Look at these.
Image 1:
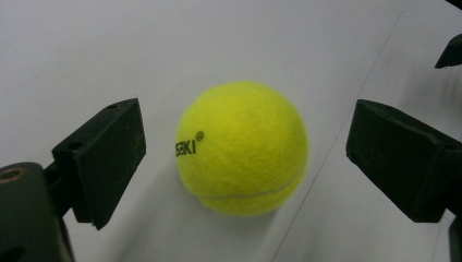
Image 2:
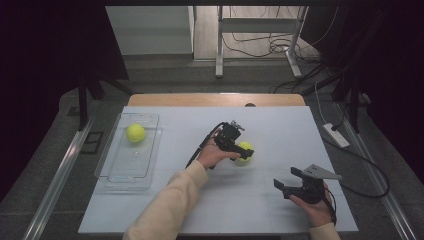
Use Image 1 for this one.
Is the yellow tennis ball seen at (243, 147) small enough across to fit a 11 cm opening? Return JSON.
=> {"estimate": true}
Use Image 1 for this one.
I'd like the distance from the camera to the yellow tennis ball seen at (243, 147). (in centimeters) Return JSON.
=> {"estimate_cm": 9.0}
